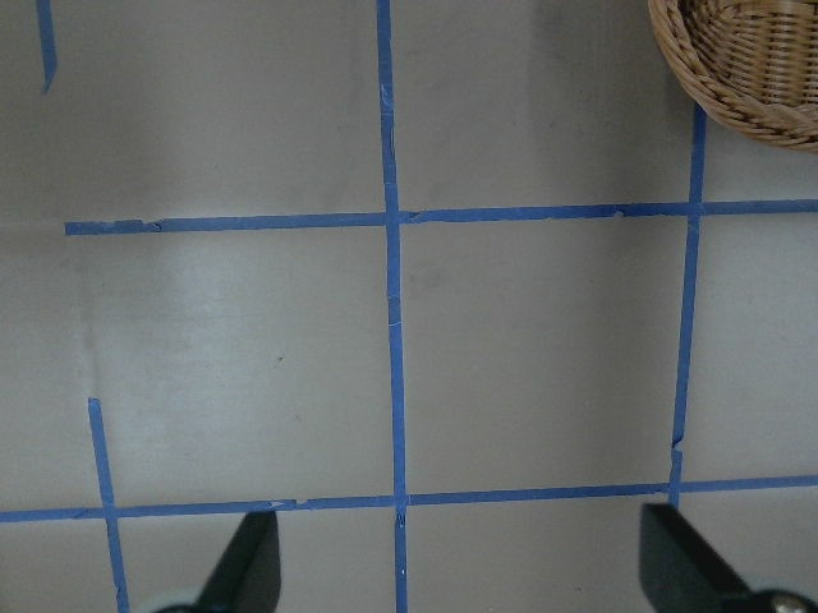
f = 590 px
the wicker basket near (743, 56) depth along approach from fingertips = 0.288 m
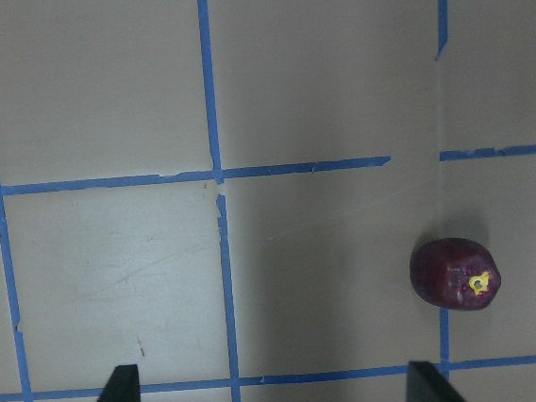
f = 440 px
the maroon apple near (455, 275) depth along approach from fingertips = 0.255 m
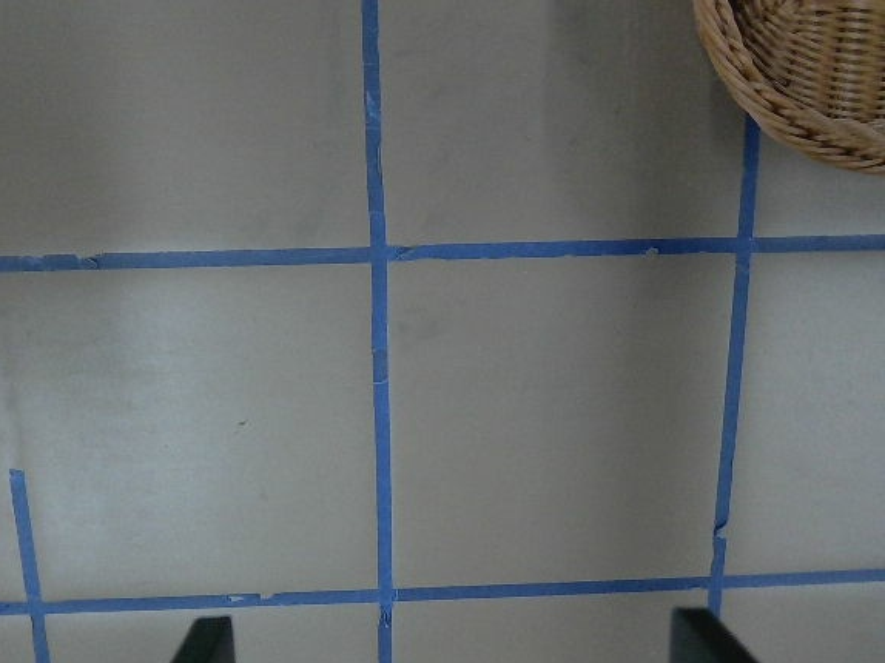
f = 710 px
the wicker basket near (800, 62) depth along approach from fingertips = 0.286 m
